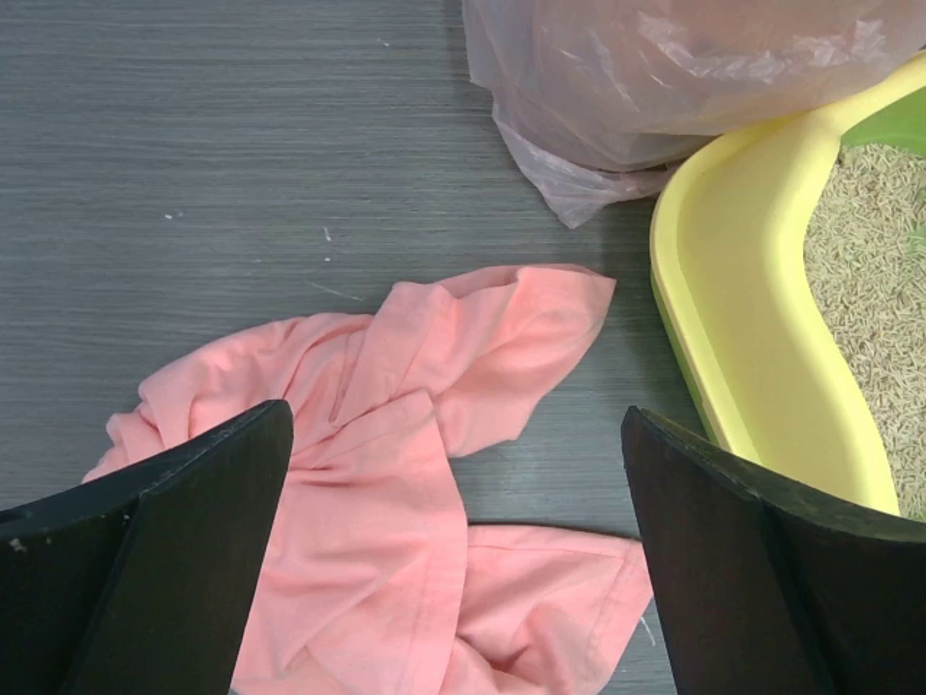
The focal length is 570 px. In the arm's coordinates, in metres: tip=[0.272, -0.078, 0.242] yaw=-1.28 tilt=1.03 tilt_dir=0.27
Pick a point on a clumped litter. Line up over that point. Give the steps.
Clumped litter: at (865, 232)
Spot straight below the gripper: (442, 427)
Offset right in the image ~ 0.291 m
Offset up in the image ~ 0.137 m
Image right, in the arm's axes = (cos(yaw), sin(yaw)) = (cos(-1.28), sin(-1.28)) = (0.287, -0.958)
Image up, in the arm's axes = (-sin(yaw), cos(yaw)) = (0.958, 0.287)
Move = offset right * image right + offset up * image up = 0.291 * (0.287, -0.958) + 0.137 * (0.958, 0.287) = (0.215, -0.239) m
Target = tip + move = (0.272, -0.078) + (0.215, -0.239) = (0.487, -0.317) m
Length of the move = sqrt(0.215**2 + (-0.239)**2) = 0.321 m
Lined up before the move (within 0.02 m)? 0.321 >= 0.02, so no
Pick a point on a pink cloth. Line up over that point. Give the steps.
Pink cloth: at (384, 597)
Spot straight below the gripper: (442, 427)
Offset right in the image ~ -0.032 m
Offset up in the image ~ -0.098 m
Image right, in the arm's axes = (cos(yaw), sin(yaw)) = (cos(-1.28), sin(-1.28)) = (0.287, -0.958)
Image up, in the arm's axes = (-sin(yaw), cos(yaw)) = (0.958, 0.287)
Move = offset right * image right + offset up * image up = -0.032 * (0.287, -0.958) + (-0.098) * (0.958, 0.287) = (-0.103, 0.003) m
Target = tip + move = (0.272, -0.078) + (-0.103, 0.003) = (0.169, -0.075) m
Length of the move = sqrt((-0.103)**2 + 0.003**2) = 0.103 m
Lined up before the move (within 0.02 m)? 0.103 >= 0.02, so no
